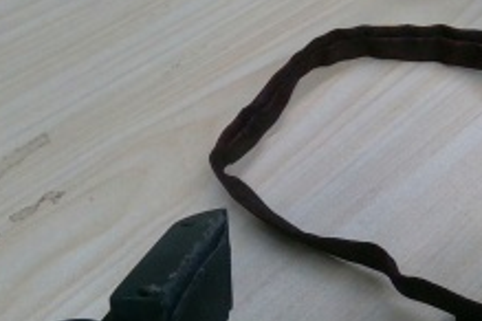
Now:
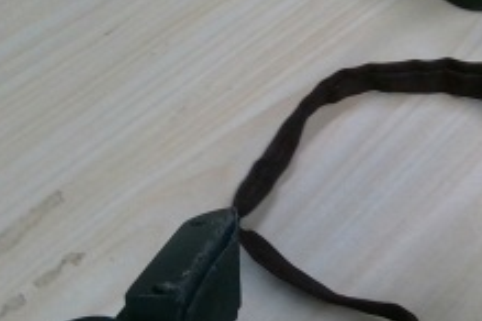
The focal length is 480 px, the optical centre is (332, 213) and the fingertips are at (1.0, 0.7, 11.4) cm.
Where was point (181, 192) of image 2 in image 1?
[167, 140]
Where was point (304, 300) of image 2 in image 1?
[284, 244]
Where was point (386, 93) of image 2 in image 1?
[379, 60]
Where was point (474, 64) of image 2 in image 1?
[466, 31]
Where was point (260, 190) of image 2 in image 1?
[246, 139]
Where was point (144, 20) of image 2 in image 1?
out of view
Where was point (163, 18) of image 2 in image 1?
out of view
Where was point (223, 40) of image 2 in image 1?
[222, 4]
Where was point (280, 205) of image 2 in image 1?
[266, 155]
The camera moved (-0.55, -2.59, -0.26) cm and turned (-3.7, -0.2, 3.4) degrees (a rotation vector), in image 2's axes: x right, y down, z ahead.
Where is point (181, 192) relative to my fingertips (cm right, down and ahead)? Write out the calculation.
In image 1: (167, 140)
Lens distortion: small
Corrected for the turn = (167, 140) rotated by (3.7, 0.2, -3.4) degrees = (162, 118)
Shift in y = 118 - 192 = -74 px
Pixels from centre = 118 - 213 = -95 px
Depth = (focal length * move down - pixels from centre * move ahead) / shift = (480 * (-2.59) - (-95) * (-0.26)) / (-74) = (-1243.2 - 24.7) / (-74) = -1267.9 / (-74) = 17.1 cm
Right of the camera = (x - centre x) * depth / focal length = (181 - 332) * 17.1 / 480 = -5.4 cm
Down from the camera = (y - centre y) * depth / focal length = (192 - 213) * 17.1 / 480 = -0.7 cm
From the fingertips = (right, down, depth) - fingertips = (-5.4, -0.7, 17.1) - (1.0, 0.7, 11.4) = (-6.4, -1.4, 5.7) cm
If I closed now, would that point be between the fingertips? no
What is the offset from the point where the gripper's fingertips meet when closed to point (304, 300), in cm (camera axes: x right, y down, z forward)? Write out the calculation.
In image 1: (284, 244)
Lens distortion: small
Corrected for the turn = (284, 244) rotated by (3.7, 0.2, -3.4) degrees = (287, 216)
Shift in y = 216 - 300 = -84 px
Pixels from centre = 216 - 213 = 3 px
Depth = (focal length * move down - pixels from centre * move ahead) / shift = (480 * (-2.59) - 3 * (-0.26)) / (-84) = (-1243.2 - (-0.78)) / (-84) = -1242.42 / (-84) = 14.8 cm
Right of the camera = (x - centre x) * depth / focal length = (304 - 332) * 14.8 / 480 = -0.9 cm
Down from the camera = (y - centre y) * depth / focal length = (300 - 213) * 14.8 / 480 = 2.7 cm
From the fingertips = (right, down, depth) - fingertips = (-0.9, 2.7, 14.8) - (1.0, 0.7, 11.4) = (-1.9, 2.0, 3.4) cm
If I closed now, would that point be between the fingertips? no
